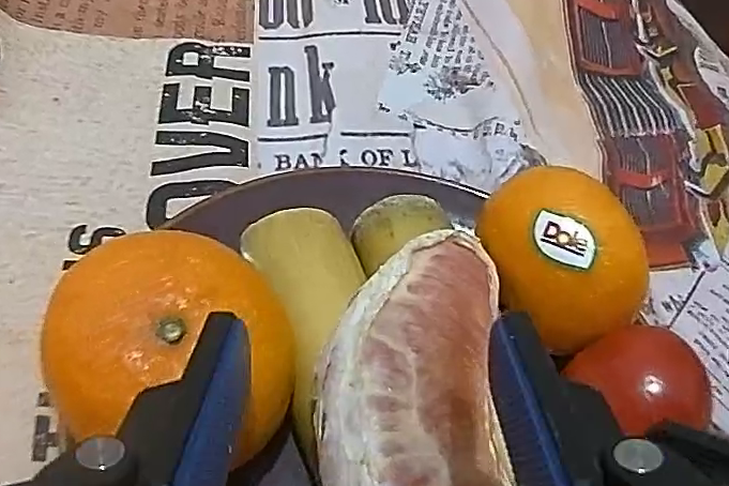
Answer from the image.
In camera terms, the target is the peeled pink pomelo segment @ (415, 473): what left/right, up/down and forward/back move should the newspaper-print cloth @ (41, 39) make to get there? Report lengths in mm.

175 right, 129 down, 164 back

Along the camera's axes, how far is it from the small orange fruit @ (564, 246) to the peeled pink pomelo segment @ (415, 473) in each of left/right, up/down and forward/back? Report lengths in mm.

45 left, 44 down, 49 back

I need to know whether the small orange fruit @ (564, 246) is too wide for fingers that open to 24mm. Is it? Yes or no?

Yes.

